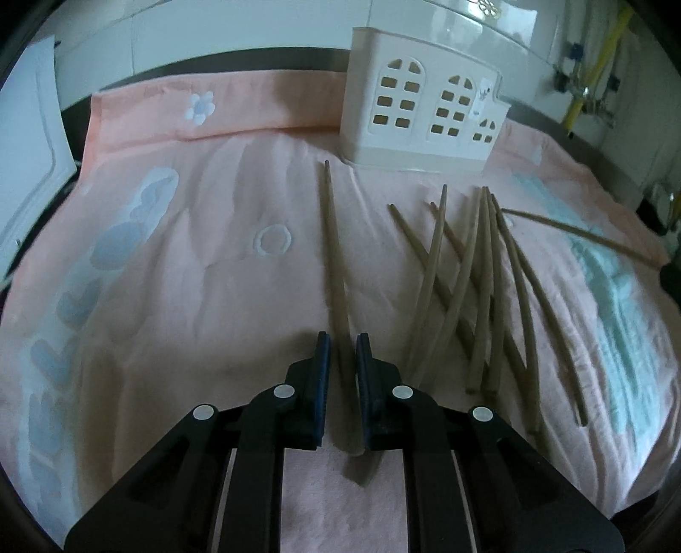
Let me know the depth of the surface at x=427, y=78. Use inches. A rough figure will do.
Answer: 7 in
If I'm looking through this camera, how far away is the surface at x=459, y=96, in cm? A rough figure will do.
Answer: 20 cm
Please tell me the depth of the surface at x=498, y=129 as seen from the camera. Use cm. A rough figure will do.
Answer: 24 cm
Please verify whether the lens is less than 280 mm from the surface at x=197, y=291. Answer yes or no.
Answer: Yes
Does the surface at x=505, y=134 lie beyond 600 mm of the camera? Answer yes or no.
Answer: No
